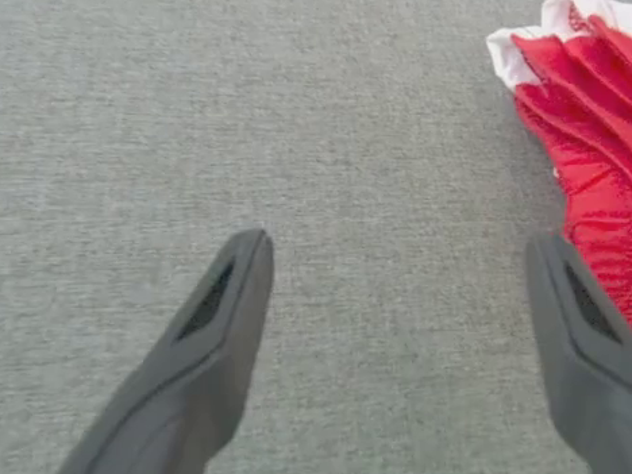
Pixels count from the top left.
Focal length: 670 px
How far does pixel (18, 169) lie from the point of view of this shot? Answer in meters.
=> Roughly 0.198 meters.
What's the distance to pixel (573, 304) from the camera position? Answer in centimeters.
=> 9.0 centimeters or so.
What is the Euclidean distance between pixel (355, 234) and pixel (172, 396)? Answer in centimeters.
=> 11.6 centimeters or so.
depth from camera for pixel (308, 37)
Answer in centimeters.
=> Estimated at 24.1 centimeters.
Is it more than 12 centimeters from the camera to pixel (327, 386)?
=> yep
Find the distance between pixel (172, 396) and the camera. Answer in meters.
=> Approximately 0.081 meters.
